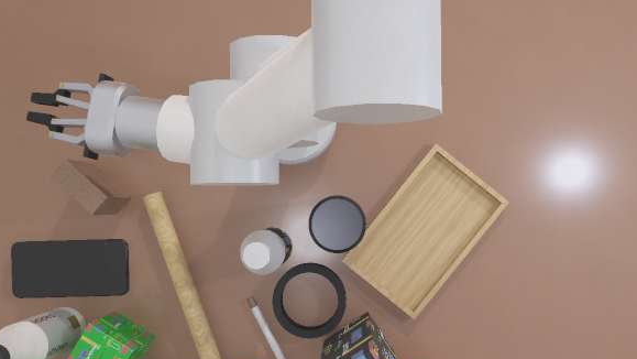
the can at (337,224) depth from viewpoint (cm): 63.8
the pen at (271,339) depth (from camera) (cm): 74.8
deeper object, the spot at pixel (191,99) vs the phone at (69,268): phone at (69,268)
depth to the spot at pixel (289,158) (cm): 73.2
the spot at pixel (346,228)-to-spot at pixel (471,75) depth gap (cm): 12.1
lens-to-spot at pixel (283,41) distance (cm): 55.3
